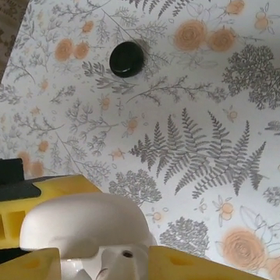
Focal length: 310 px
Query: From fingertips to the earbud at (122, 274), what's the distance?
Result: 7 mm
